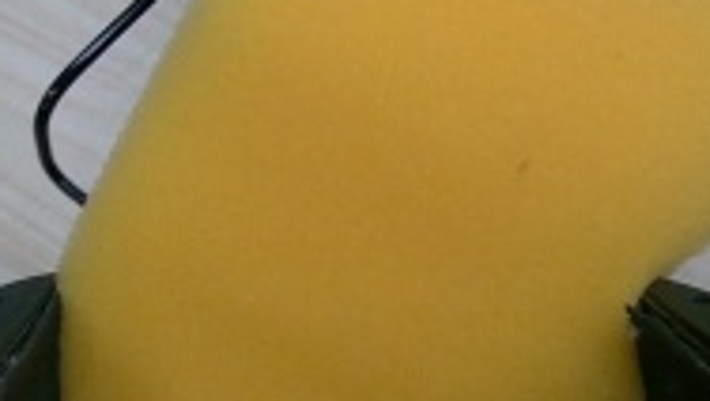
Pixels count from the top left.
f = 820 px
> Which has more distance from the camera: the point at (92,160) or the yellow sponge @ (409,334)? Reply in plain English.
As for the yellow sponge @ (409,334) and the point at (92,160), the farther away is the point at (92,160).
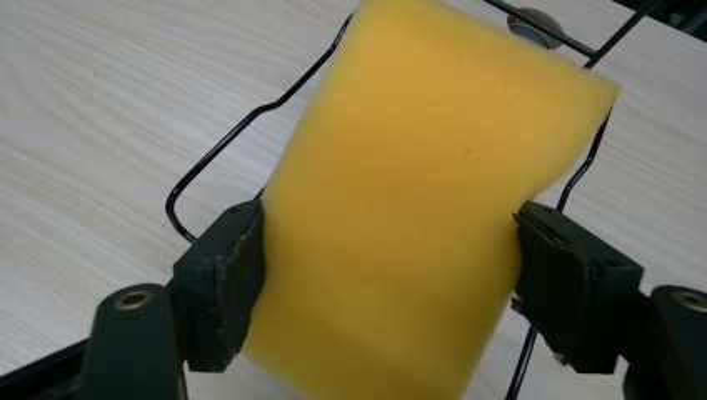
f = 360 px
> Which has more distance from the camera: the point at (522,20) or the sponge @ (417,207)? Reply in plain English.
As for the sponge @ (417,207) and the point at (522,20), the farther away is the point at (522,20).
